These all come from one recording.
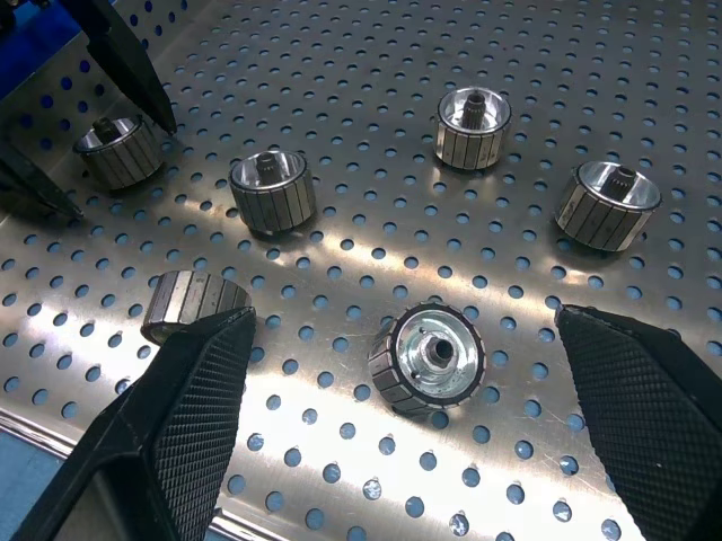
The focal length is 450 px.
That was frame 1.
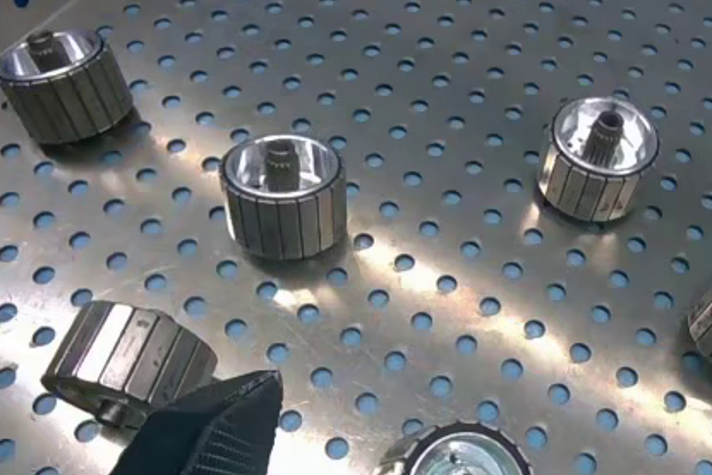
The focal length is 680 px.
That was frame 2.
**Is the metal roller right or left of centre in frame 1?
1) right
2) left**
1) right

